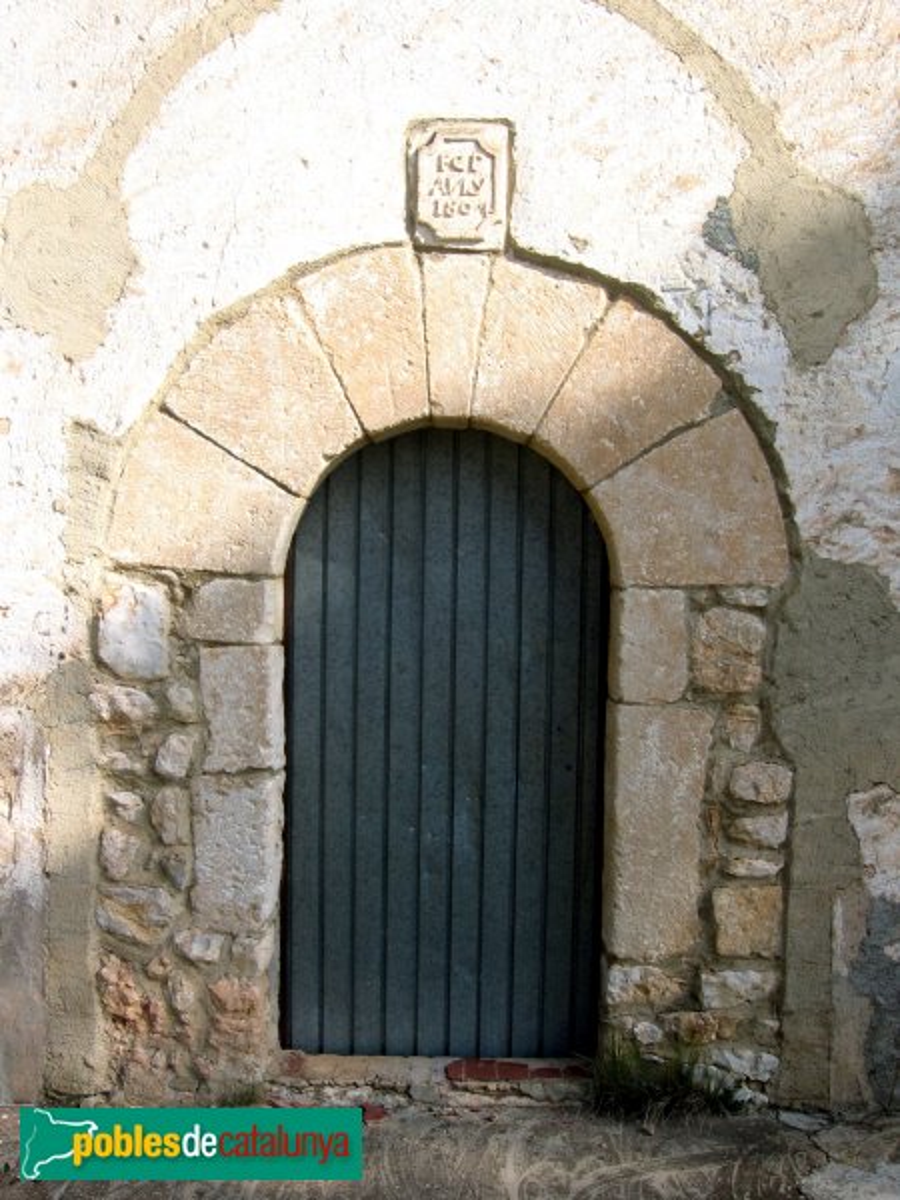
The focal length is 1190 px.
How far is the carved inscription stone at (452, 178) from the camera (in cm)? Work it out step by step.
Edge pixels: (462, 119), (462, 251)
Physical size ≈ 32.3 cm
Size in the image = 251 - 119 = 132 px
Depth = focal length · physical size / size in the image = 1190 · 32.3 / 132 = 291.2 cm
